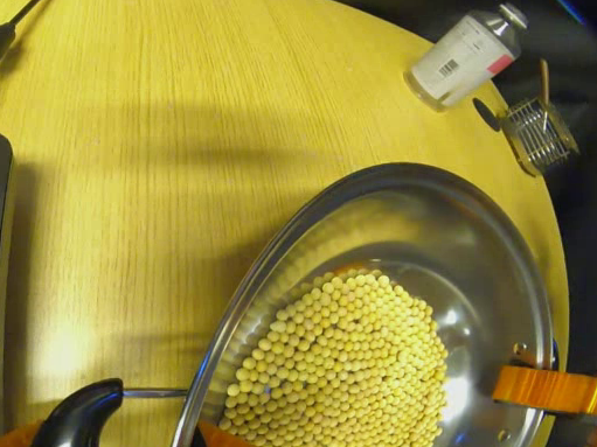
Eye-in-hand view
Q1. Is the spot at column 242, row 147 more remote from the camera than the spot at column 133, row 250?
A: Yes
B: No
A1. A

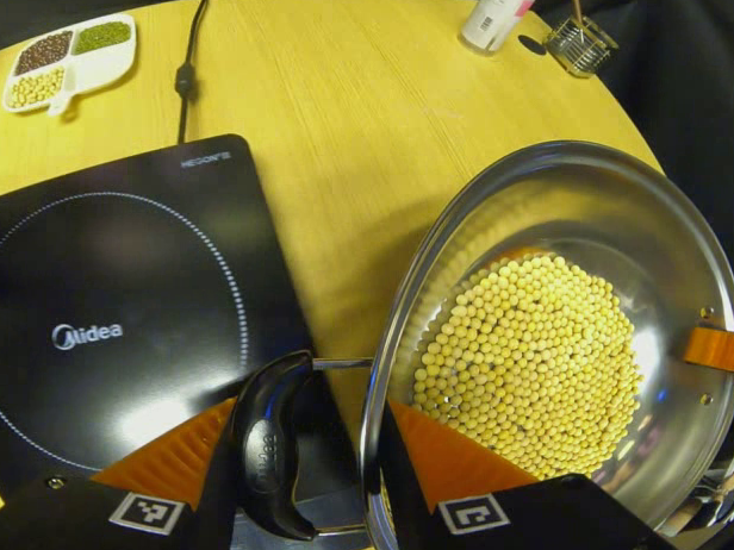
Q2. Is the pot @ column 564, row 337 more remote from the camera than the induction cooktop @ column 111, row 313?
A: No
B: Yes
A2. B

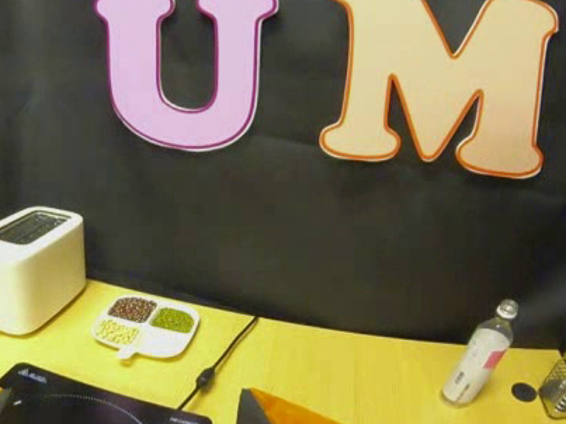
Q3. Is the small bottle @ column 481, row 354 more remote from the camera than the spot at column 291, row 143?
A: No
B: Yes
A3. A

